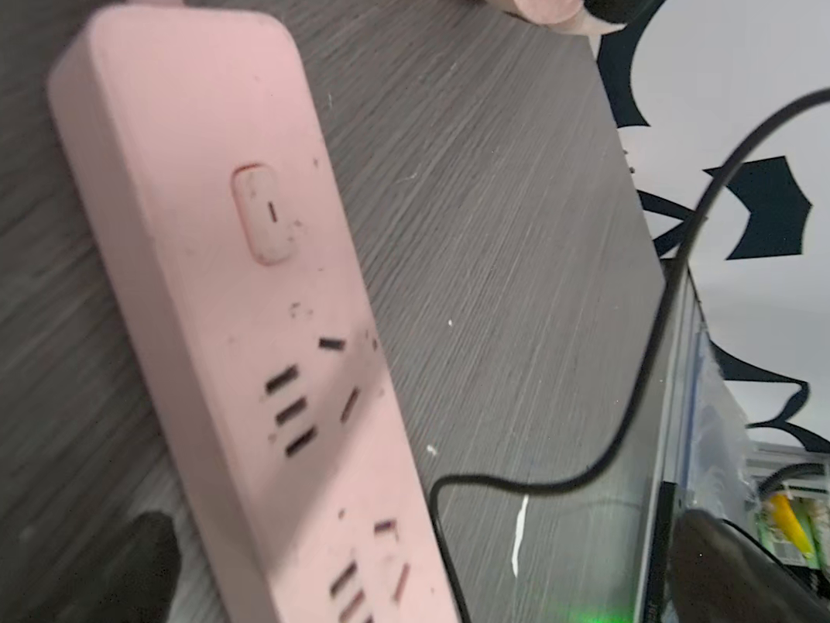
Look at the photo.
<question>Could you work out the full three-part move from my fingertips to the pink power strip?
Options: left: 1.5 inches; up: 2.7 inches; forward: 1.0 inches | right: 1.5 inches; up: 2.7 inches; forward: 1.0 inches | right: 1.5 inches; down: 2.7 inches; forward: 1.0 inches | left: 1.5 inches; down: 2.7 inches; forward: 1.0 inches</question>
<answer>left: 1.5 inches; up: 2.7 inches; forward: 1.0 inches</answer>
